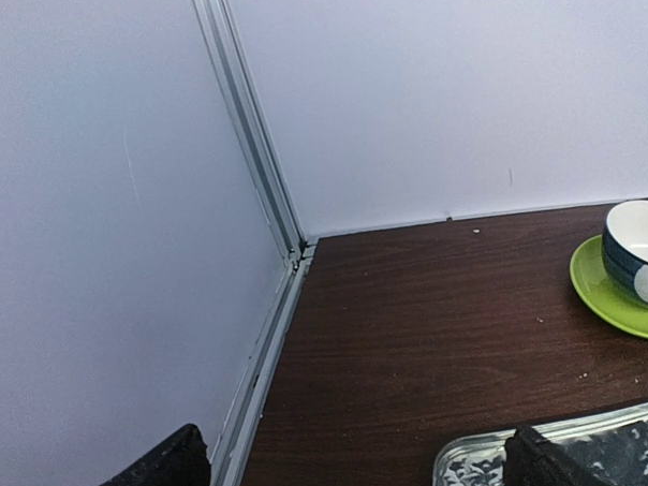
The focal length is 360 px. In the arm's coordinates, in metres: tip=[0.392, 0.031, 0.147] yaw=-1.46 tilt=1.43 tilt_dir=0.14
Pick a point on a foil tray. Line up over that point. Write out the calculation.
Foil tray: pixel (633, 446)
Where the gripper would land: below the picture
Error right in the picture ~ 0.158 m
Error up in the picture ~ 0.028 m
Picture right, in the arm's axes = (cos(yaw), sin(yaw)) = (cos(-1.46), sin(-1.46)) = (0.111, -0.994)
Picture up, in the arm's axes = (-sin(yaw), cos(yaw)) = (0.994, 0.111)
Move = error right * picture right + error up * picture up = 0.158 * (0.111, -0.994) + 0.028 * (0.994, 0.111) = (0.045, -0.154) m
Goal = tip + move = (0.392, 0.031) + (0.045, -0.154) = (0.437, -0.123) m
Distance to move = sqrt(0.045**2 + (-0.154)**2) = 0.160 m
Lined up before moving (within 0.02 m)? 0.160 >= 0.02, so no
